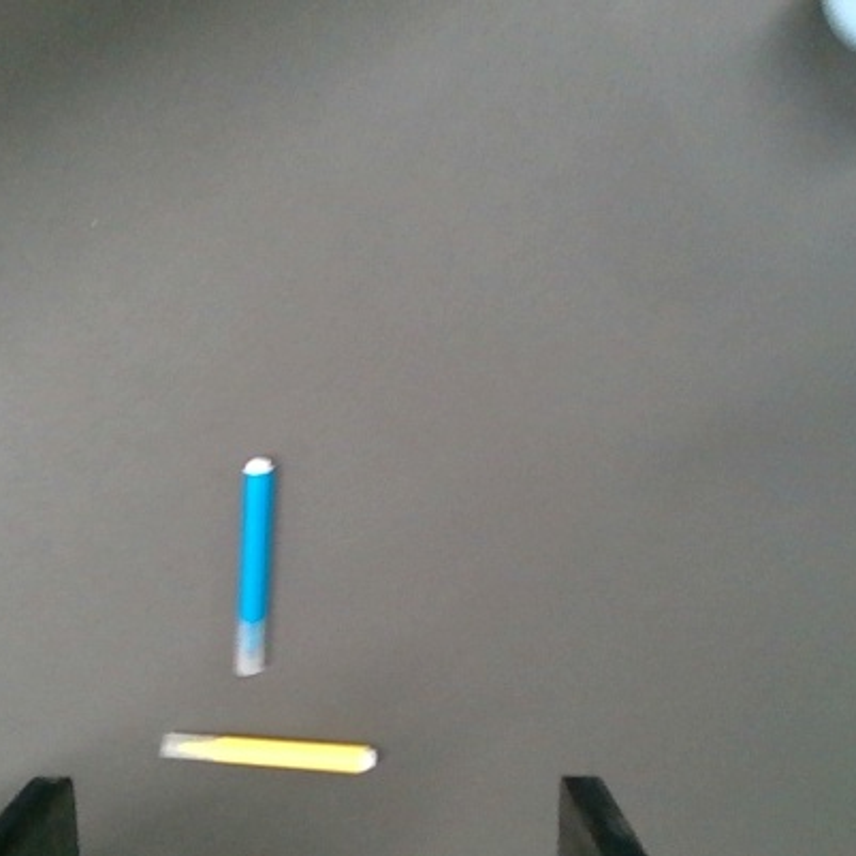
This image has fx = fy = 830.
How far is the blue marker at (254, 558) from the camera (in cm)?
52.5
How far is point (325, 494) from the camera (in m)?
0.490
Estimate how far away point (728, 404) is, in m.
0.469
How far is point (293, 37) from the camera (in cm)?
43.4
